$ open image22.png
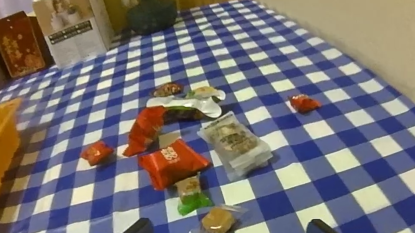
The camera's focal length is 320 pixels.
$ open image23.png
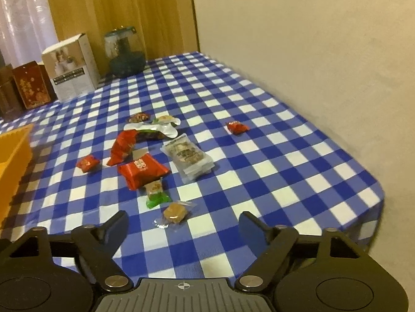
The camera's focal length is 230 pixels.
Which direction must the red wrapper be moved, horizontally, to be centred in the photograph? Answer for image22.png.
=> right
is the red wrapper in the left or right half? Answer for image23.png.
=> left
